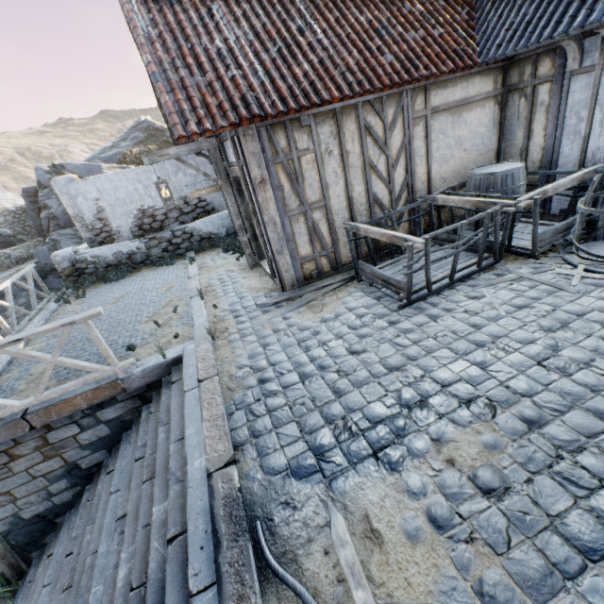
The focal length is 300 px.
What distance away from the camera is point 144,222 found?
10.3m

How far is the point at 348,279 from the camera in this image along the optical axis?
5.77 m

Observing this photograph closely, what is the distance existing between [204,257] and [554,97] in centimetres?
899

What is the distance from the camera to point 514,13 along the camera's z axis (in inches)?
194

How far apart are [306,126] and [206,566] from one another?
5.51 m

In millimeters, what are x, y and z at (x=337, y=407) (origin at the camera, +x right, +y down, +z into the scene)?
(383, 1139, 3268)

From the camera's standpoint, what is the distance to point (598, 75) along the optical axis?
15.2 feet

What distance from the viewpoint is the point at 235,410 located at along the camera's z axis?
11.8 ft

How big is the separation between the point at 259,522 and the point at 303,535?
366 millimetres

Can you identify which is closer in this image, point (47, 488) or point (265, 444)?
point (265, 444)

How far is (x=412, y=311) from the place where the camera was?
176 inches

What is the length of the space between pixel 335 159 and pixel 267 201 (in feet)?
4.61

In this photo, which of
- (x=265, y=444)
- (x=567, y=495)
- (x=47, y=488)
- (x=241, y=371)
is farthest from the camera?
(x=47, y=488)

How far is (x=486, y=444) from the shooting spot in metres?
2.56

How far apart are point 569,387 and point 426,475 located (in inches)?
65.4

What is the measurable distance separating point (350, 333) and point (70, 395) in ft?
14.3

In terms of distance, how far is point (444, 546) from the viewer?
204 centimetres

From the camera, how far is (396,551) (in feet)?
6.81

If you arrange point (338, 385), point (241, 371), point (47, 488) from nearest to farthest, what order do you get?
1. point (338, 385)
2. point (241, 371)
3. point (47, 488)

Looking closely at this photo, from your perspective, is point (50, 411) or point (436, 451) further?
point (50, 411)

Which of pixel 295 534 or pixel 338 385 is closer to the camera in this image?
pixel 295 534

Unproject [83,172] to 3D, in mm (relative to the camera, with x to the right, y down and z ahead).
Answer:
(-12751, -7573, 17625)

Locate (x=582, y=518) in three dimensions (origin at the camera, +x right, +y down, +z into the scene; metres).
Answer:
(1.86, 1.43, 2.00)
